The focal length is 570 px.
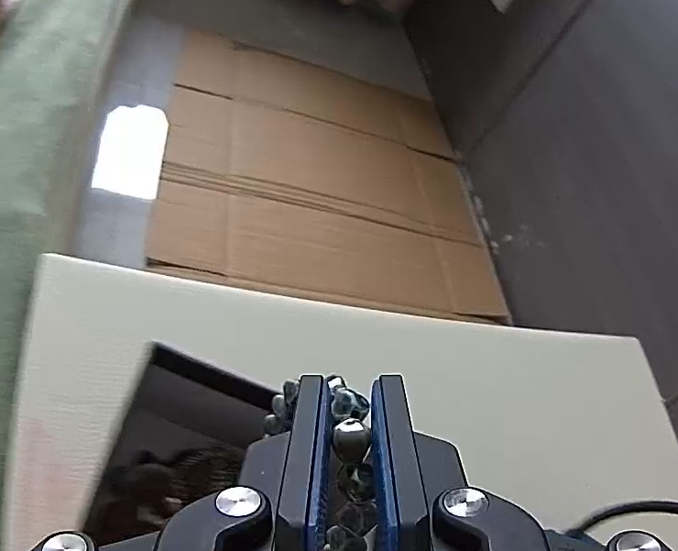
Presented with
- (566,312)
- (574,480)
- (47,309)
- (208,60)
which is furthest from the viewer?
(208,60)

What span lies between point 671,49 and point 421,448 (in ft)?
3.088

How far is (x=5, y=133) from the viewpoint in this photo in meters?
0.277

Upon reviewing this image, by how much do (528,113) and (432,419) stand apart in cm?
95.3

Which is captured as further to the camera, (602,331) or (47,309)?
(602,331)

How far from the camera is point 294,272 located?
35.27 inches

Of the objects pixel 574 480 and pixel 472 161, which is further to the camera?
pixel 472 161

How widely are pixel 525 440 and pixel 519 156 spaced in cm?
89.2

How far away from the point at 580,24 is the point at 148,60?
2.877 ft

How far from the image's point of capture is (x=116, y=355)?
0.780 feet

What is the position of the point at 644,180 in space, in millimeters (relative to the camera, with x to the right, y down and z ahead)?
(492, -148, 804)

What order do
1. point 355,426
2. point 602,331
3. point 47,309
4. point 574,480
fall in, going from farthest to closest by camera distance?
point 602,331, point 574,480, point 47,309, point 355,426

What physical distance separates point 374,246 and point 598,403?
67.6 centimetres

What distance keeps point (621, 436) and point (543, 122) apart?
835 mm

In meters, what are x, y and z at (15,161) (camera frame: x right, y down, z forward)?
(-0.180, -0.061, 0.271)

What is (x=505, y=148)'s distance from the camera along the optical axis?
114.5cm

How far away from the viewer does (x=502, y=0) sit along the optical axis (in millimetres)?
1204

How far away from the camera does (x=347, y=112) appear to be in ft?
4.035

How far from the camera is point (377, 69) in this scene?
1416 millimetres

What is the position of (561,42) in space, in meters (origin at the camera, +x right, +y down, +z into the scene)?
(0.450, -0.466, 1.008)

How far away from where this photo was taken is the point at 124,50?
1034 mm

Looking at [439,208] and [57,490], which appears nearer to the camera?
[57,490]

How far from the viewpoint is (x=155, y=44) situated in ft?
3.577
